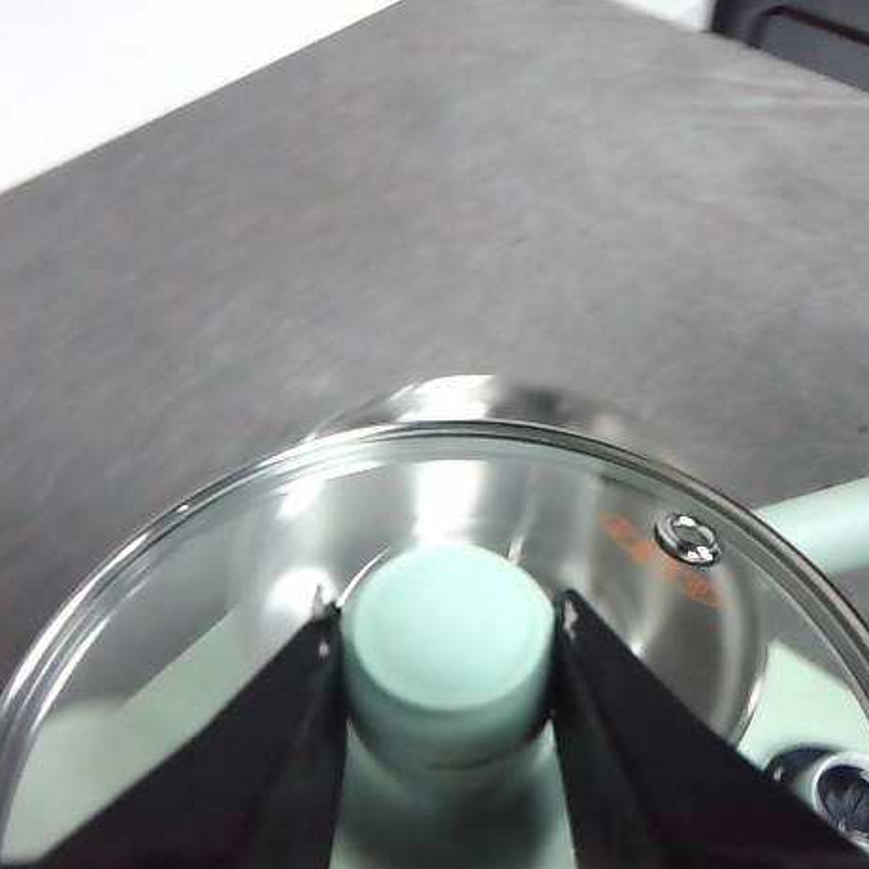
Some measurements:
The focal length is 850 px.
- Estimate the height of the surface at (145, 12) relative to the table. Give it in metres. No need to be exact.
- 0.07 metres
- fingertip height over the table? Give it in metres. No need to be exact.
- 0.25 metres
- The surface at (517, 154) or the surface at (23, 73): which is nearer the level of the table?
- the surface at (517, 154)
